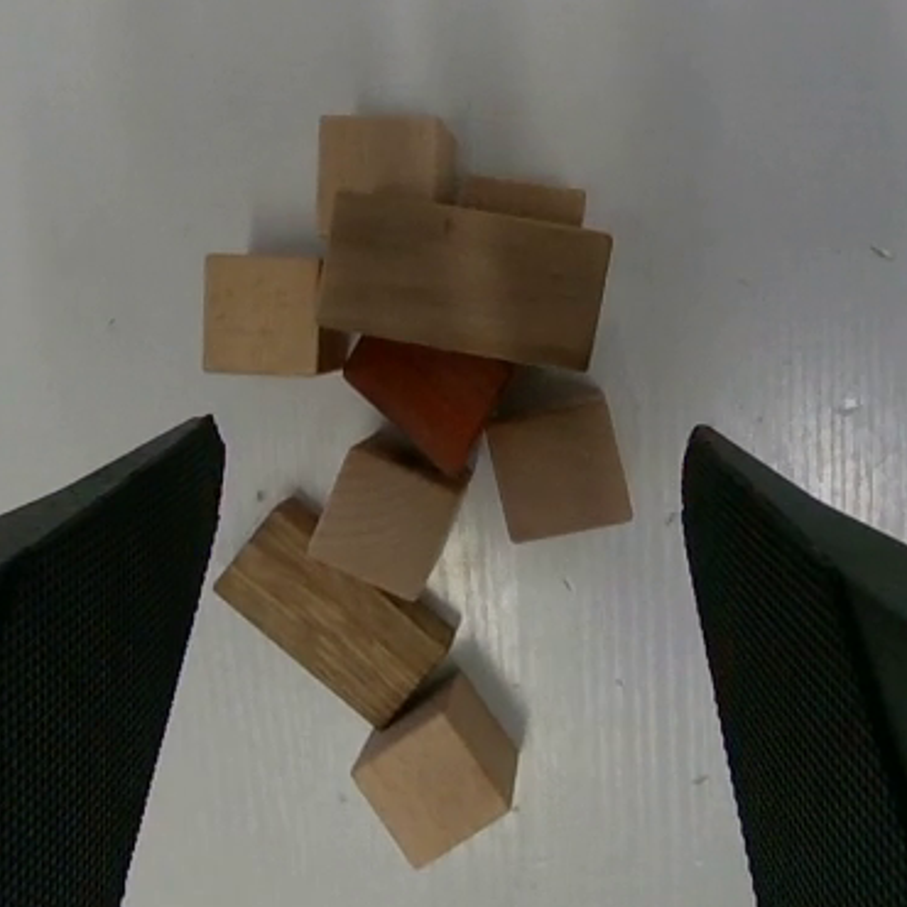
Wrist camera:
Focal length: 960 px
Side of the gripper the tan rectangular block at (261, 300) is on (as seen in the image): left
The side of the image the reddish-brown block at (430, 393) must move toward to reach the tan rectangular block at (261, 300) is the left.
